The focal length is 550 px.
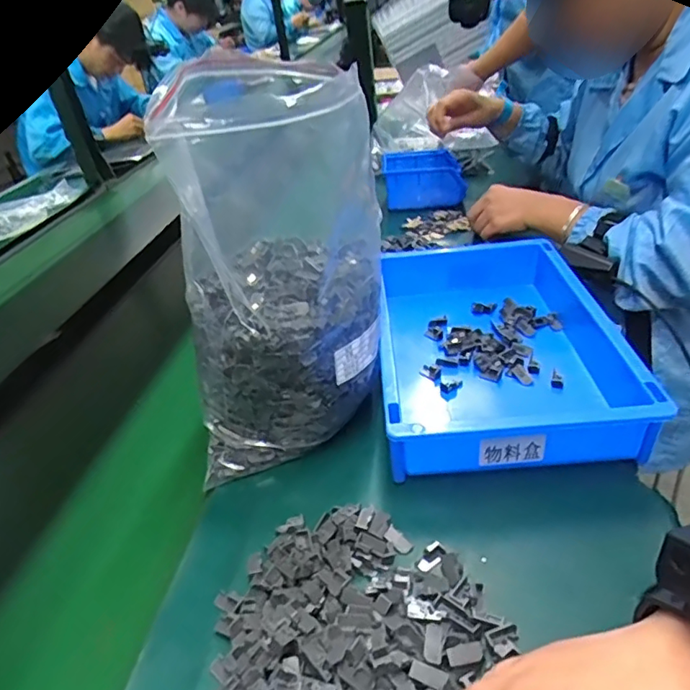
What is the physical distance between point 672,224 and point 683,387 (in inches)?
10.40

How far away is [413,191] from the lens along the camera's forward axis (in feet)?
3.20

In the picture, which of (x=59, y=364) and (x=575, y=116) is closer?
(x=59, y=364)

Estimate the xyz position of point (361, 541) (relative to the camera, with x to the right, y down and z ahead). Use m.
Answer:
(0.012, 0.141, 0.395)

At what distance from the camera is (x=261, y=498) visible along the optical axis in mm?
462

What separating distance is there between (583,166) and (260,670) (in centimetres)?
83.4

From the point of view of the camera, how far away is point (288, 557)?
389 mm

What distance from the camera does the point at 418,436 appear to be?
402 millimetres

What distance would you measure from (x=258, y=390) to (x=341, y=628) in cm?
17.6

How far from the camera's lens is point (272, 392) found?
0.42 m

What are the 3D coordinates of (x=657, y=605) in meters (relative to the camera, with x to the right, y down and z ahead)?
(0.152, 0.126, 0.266)

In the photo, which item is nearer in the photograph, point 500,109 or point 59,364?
point 59,364

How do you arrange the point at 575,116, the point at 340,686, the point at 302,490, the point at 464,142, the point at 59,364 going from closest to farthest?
the point at 340,686 < the point at 302,490 < the point at 59,364 < the point at 575,116 < the point at 464,142

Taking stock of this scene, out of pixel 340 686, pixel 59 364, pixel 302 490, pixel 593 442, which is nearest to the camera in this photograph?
pixel 340 686

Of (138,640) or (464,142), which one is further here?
(464,142)

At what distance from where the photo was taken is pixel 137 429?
1.822ft

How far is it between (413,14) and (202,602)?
141.7 cm

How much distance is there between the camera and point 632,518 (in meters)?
0.41

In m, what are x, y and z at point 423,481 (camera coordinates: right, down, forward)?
(0.064, 0.111, 0.444)

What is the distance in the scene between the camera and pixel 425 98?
3.359 feet

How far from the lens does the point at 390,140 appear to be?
1.09 metres

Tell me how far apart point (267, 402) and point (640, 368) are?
11.56 inches

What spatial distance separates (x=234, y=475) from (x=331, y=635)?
0.18 meters
